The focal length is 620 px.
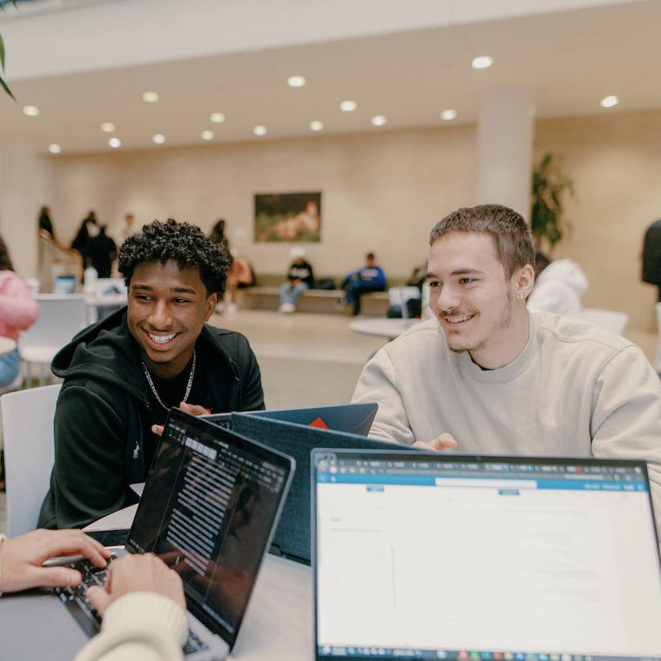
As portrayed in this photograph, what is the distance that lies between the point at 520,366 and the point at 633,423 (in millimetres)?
263

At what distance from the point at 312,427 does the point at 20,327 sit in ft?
10.7

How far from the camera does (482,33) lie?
5848mm

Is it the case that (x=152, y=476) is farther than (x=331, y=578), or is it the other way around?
(x=152, y=476)

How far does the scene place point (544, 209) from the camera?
30.6 ft

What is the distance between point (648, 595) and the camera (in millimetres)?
738

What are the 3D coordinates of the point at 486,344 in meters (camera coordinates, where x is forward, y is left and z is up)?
(1.44, -0.36, -0.03)

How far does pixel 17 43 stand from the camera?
24.5 feet

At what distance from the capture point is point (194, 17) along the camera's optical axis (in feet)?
21.4

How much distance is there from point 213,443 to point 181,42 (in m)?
6.75

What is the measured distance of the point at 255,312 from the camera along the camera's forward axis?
1228 centimetres

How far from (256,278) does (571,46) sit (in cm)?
818

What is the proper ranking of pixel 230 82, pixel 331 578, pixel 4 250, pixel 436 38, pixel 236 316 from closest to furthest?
pixel 331 578
pixel 4 250
pixel 436 38
pixel 230 82
pixel 236 316

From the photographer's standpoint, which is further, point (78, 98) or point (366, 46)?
point (78, 98)

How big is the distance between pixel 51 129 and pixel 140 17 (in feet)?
17.1

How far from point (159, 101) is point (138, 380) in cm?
829

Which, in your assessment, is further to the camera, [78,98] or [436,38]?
[78,98]

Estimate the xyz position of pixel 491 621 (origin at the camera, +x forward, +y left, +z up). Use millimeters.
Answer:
(733, -192, -347)

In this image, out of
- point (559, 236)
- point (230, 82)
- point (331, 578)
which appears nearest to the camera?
point (331, 578)

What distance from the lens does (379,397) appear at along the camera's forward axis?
1534mm

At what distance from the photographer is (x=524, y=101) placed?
7.74 meters

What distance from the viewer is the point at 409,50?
21.0ft

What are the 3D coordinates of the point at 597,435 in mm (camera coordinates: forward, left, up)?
(1353, -587, -230)
